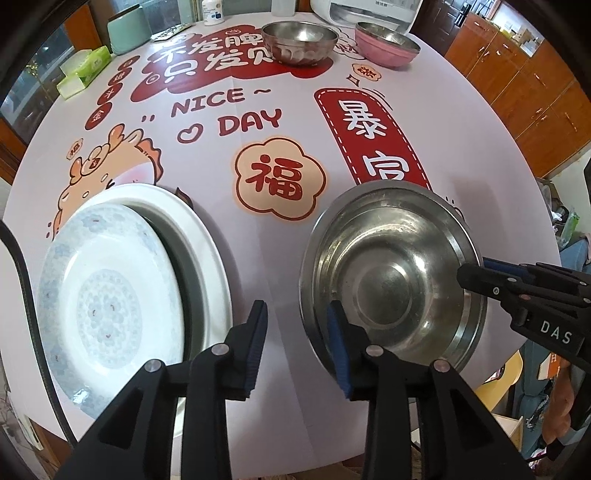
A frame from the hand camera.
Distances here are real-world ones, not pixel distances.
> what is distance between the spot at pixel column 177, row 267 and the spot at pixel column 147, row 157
~14.2 cm.
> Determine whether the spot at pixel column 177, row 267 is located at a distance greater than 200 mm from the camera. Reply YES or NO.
NO.
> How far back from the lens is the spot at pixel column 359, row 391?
~6.5 cm.
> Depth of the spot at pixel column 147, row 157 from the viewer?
~19.1 cm.
